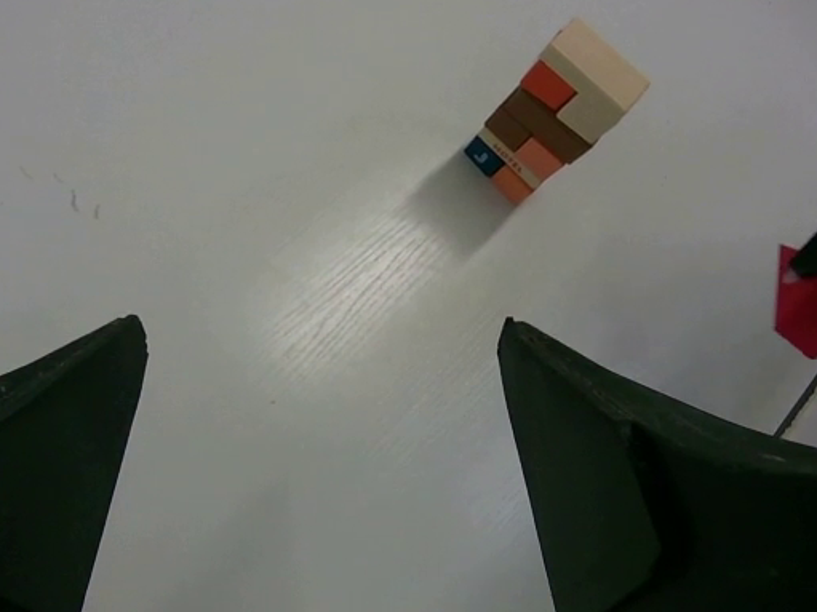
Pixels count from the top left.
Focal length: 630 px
Input: Excluding the object nearer the left edge of the view, which one remains, the red block at 813,306 or the pale wood block at 577,53?
Output: the red block
Input: Which side edge of the frame is the orange block at 542,82 closest to: left or right?
Output: right
Input: Working leftmost-first in the camera view, which should be grasped before the other, the pale wood block at 577,53 or the red block at 813,306?
Output: the pale wood block
Input: Sorting by position in the frame with the highest in the image listed first, which of the red block at 813,306 or the orange block at 542,82 comes first?
Output: the orange block
